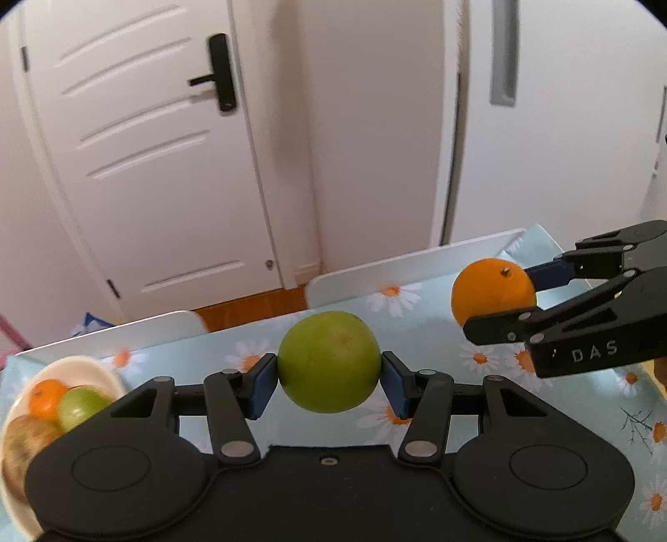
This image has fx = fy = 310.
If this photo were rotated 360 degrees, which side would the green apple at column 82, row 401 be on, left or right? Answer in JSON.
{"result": "left"}
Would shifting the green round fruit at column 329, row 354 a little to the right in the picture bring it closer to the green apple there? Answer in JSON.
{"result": "no"}
